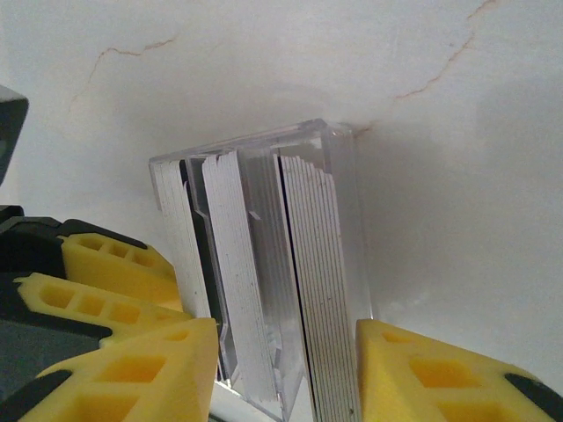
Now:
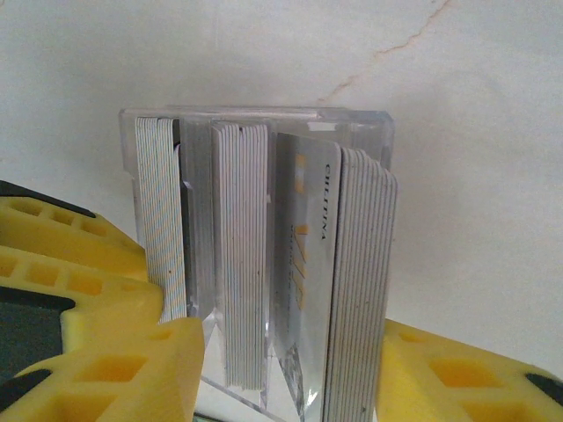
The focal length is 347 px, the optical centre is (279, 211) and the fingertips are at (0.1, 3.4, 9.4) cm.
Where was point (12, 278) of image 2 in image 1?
[67, 309]
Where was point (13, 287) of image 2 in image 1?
[66, 318]
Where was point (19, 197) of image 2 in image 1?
[87, 233]
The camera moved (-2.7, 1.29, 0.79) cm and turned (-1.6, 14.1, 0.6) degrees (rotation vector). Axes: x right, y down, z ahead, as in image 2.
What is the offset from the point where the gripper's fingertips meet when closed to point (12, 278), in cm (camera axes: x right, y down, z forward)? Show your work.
Same point in image 1: (67, 309)
Lens distortion: small
Corrected for the turn = (67, 309) rotated by (1.6, -14.1, -0.6) degrees = (-70, 322)
Shift in x = -70 - 12 = -82 px
Pixels from centre = -70 - 279 = -349 px
Depth = (focal length × move right - pixels from centre × move ahead) / shift = (347 × (-2.7) - (-349) × 0.79) / (-82) = (-936.9 - (-275.71)) / (-82) = -661.19 / (-82) = 8.1 cm
Right of the camera = (x - centre x) × depth / focal length = (12 - 279) × 8.1 / 347 = -6.2 cm
Down from the camera = (y - centre y) × depth / focal length = (278 - 211) × 8.1 / 347 = 1.6 cm
Offset = (right, down, depth) - fingertips = (-6.2, 1.6, 8.1) - (0.1, 3.4, 9.4) = (-6.3, -1.8, -1.3) cm
Is that point where the fingertips would close? no
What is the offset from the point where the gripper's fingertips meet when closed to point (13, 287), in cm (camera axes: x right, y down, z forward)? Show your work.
Same point in image 1: (66, 318)
Lens distortion: small
Corrected for the turn = (66, 318) rotated by (1.6, -14.1, -0.6) degrees = (-71, 333)
Shift in x = -71 - 13 = -84 px
Pixels from centre = -71 - 279 = -350 px
Depth = (focal length × move right - pixels from centre × move ahead) / shift = (347 × (-2.7) - (-350) × 0.79) / (-84) = (-936.9 - (-276.5)) / (-84) = -660.4 / (-84) = 7.9 cm
Right of the camera = (x - centre x) × depth / focal length = (13 - 279) × 7.9 / 347 = -6.1 cm
Down from the camera = (y - centre y) × depth / focal length = (287 - 211) × 7.9 / 347 = 1.7 cm
Offset = (right, down, depth) - fingertips = (-6.1, 1.7, 7.9) - (0.1, 3.4, 9.4) = (-6.2, -1.7, -1.5) cm
Is that point where the fingertips would close? no
